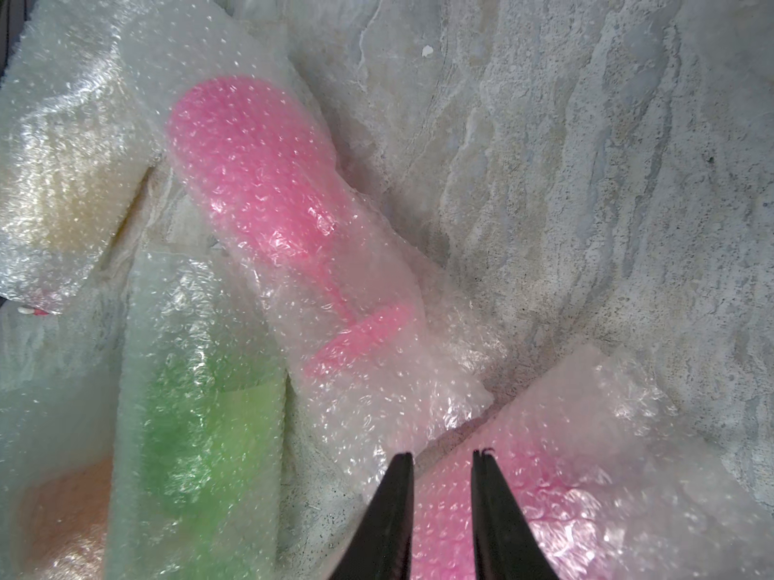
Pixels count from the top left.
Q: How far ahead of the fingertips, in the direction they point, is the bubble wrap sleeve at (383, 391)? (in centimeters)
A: 6.6
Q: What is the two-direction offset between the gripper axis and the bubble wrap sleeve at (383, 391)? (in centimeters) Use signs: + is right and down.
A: (-2.7, 3.3)
